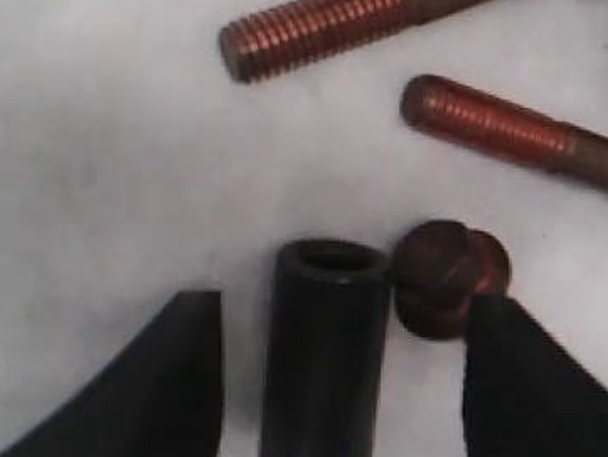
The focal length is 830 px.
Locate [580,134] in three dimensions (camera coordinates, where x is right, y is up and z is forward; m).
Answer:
(0.044, 0.015, 0.130)

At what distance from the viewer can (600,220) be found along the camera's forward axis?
147 millimetres

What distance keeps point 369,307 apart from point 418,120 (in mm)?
28

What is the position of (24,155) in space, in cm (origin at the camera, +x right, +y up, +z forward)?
(-3.5, 0.9, 10.7)

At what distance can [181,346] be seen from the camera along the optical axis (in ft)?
0.329

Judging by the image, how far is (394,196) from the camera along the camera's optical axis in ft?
0.425

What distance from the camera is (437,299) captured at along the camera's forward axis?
0.122m

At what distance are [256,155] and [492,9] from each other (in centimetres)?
4.4

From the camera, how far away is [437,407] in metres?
0.145

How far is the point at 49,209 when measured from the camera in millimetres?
110

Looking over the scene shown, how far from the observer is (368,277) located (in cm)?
11.6

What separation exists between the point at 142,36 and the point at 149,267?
1.26 inches

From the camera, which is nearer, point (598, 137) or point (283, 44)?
point (283, 44)

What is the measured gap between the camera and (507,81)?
0.430ft

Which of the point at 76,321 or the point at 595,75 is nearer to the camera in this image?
the point at 76,321

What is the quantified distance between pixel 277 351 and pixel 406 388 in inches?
1.25
